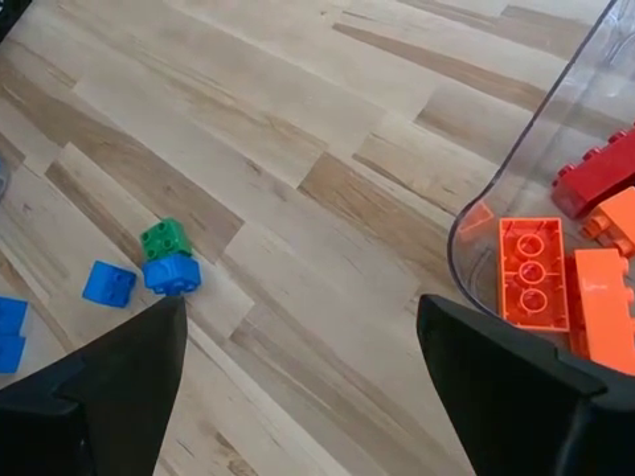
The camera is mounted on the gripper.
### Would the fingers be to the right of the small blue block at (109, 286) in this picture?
Yep

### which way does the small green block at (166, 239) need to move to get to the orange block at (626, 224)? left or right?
right

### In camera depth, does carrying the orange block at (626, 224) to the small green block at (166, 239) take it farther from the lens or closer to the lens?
farther

